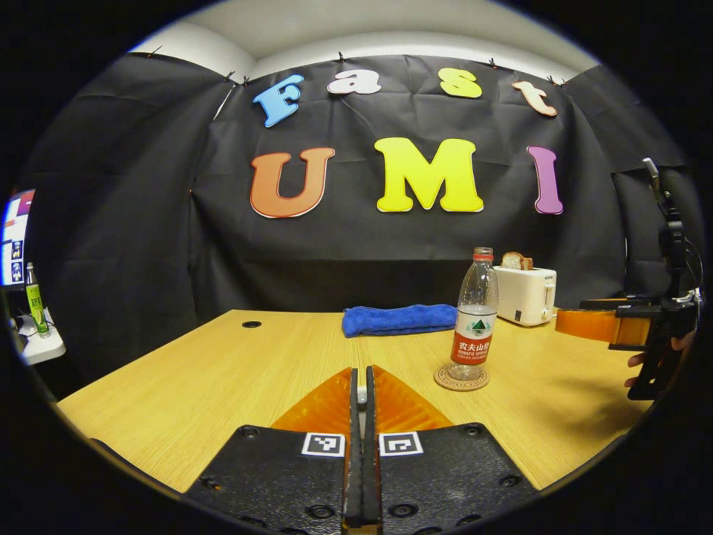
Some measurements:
closer: pixel (276, 354) or pixel (460, 336) = Pixel (460, 336)
camera-to-pixel (439, 240) distance = 69.5 centimeters
pixel (352, 357) depth from viewpoint = 41.4 centimeters
further back: pixel (478, 418) or pixel (218, 254) = Pixel (218, 254)
